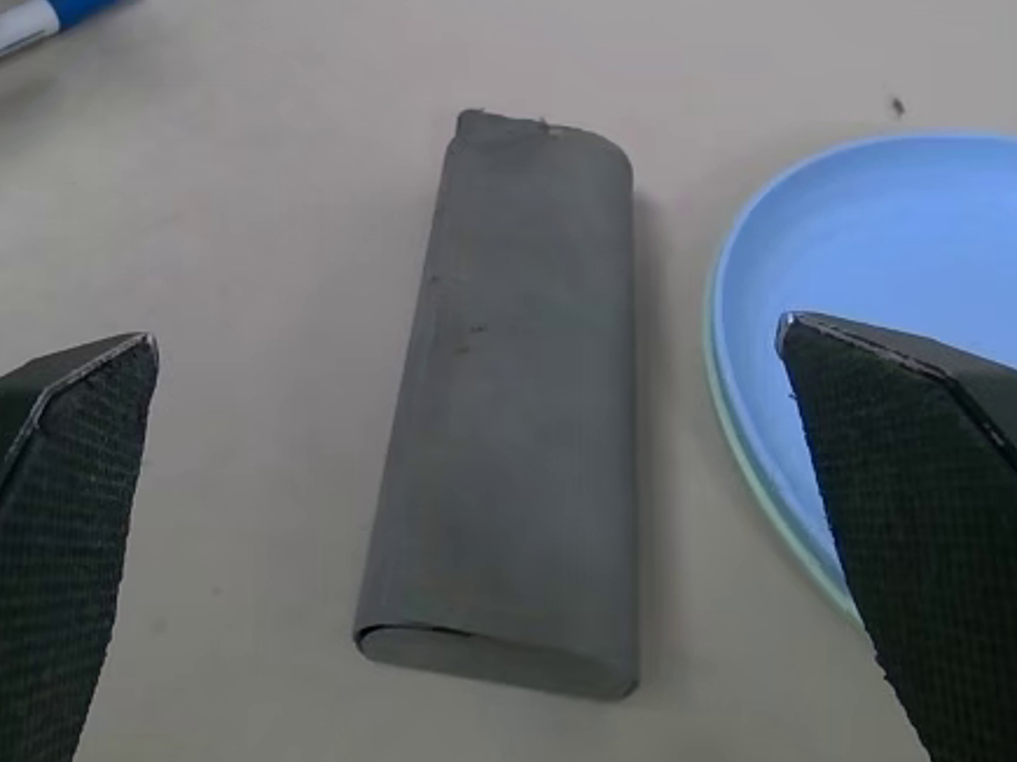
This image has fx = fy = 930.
> Give your best guess for how wide the grey case seen at (503,536) is.
1. 28 mm 2. 58 mm
2
> depth of the light blue plate seen at (997,246)
1. 277 mm 2. 136 mm
1
